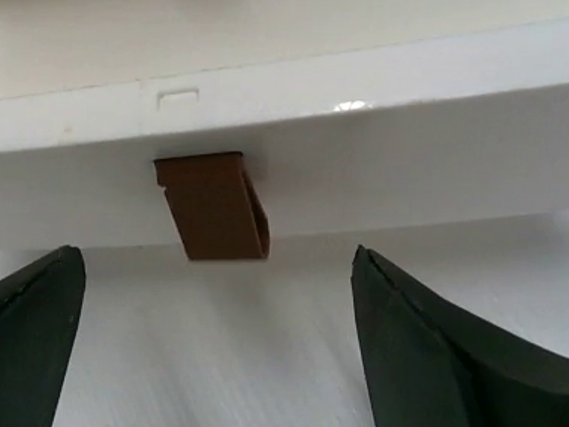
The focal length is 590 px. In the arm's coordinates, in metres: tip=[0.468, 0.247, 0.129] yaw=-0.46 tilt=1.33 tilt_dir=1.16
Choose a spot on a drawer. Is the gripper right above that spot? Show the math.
Drawer: pixel (436, 24)
Where the gripper would land: (216, 263)
Gap right in the picture ≈ 0.066 m
Gap up in the picture ≈ 0.085 m
Picture right, in the arm's axes = (cos(yaw), sin(yaw)) = (cos(-0.46), sin(-0.46)) = (0.896, -0.444)
Picture up, in the arm's axes = (-sin(yaw), cos(yaw)) = (0.444, 0.896)
Move = gap right * picture right + gap up * picture up = 0.066 * (0.896, -0.444) + 0.085 * (0.444, 0.896) = (0.097, 0.047) m
Target = tip + move = (0.468, 0.247) + (0.097, 0.047) = (0.565, 0.294) m
Distance to move = sqrt(0.097^2 + 0.047^2) = 0.108 m
Lined up (within 0.02 m)? 0.108 >= 0.02, so no
